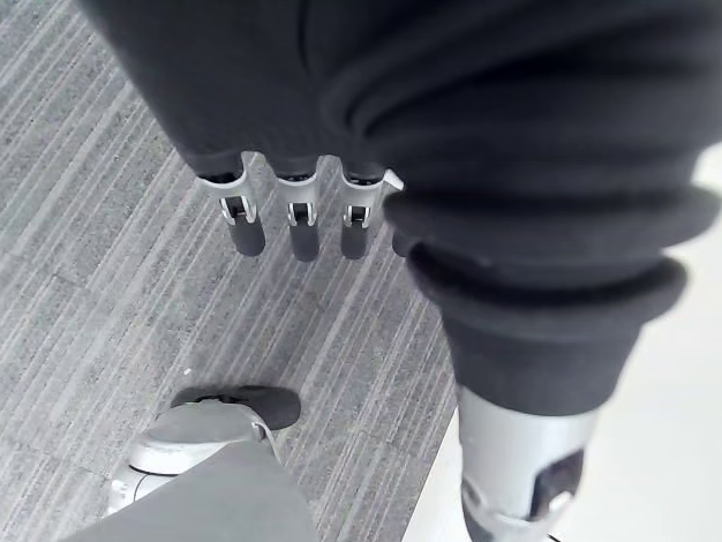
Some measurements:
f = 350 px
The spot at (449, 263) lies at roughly 65 mm from the camera.
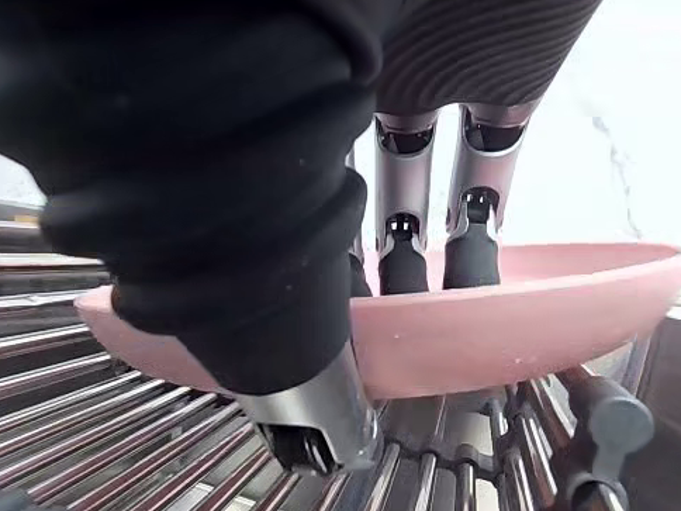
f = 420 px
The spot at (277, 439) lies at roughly 84 mm from the camera.
